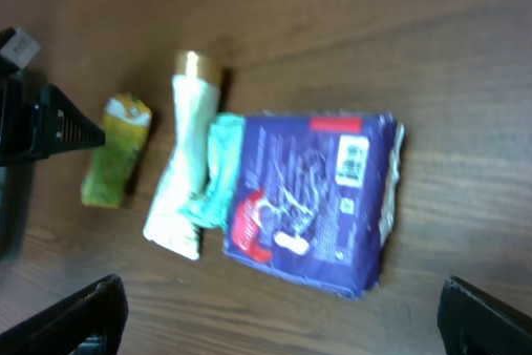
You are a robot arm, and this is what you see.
For which would a laser rangefinder at the camera measure a longer light flight time: the white tube or the purple pack? Answer: the white tube
After a vertical flip of this frame, where would the white tube appear: left or right? Answer: left
A tray lid slides in from the camera's right side. Which is hidden first: the white tube or the purple pack? Answer: the purple pack
If this were one lens of a stereo pair, which would show the smaller disparity between left and right images: the white tube or the purple pack? Answer: the white tube
